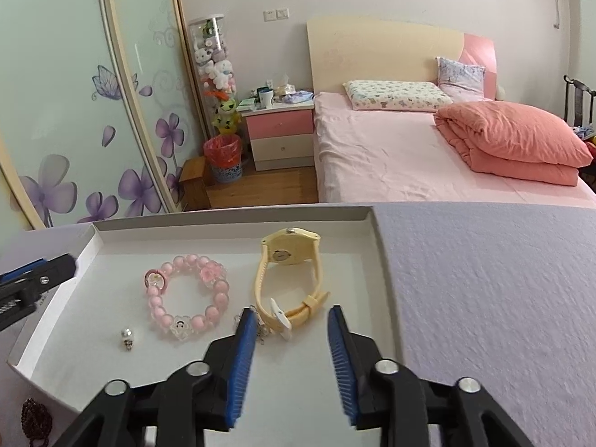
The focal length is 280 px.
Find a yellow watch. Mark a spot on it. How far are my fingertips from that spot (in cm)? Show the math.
Where the fingertips would meet: pixel (294, 322), depth ≈ 12.9 cm
Yellow watch: pixel (288, 246), depth ≈ 22.4 cm
Ahead = object depth - fingertip depth = 22.4 - 12.9 = 9.5 cm
Right of the fingertips ≈ -0.4 cm
Down from the fingertips ≈ -3.5 cm
Total distance = sqrt(ahead^2 + right^2 + down^2) = sqrt(9.5^2 + (-0.4)^2 + (-3.5)^2) = 10.1 cm
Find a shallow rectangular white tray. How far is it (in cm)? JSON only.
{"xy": [293, 427], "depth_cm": 14.2}
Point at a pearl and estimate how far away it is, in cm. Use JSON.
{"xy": [221, 299], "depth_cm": 21.0}
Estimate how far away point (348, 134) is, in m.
1.214
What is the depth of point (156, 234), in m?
0.282
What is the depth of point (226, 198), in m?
1.727
